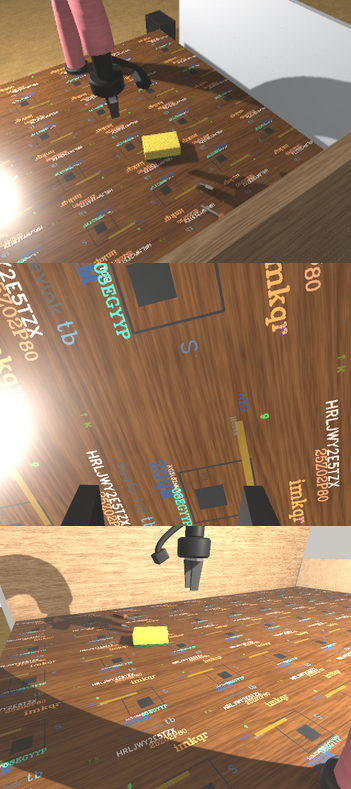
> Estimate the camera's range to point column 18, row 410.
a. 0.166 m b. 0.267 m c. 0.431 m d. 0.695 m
b
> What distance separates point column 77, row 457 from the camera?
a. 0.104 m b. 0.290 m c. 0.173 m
b
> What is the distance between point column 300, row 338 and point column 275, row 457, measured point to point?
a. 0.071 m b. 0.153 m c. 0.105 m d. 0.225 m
c
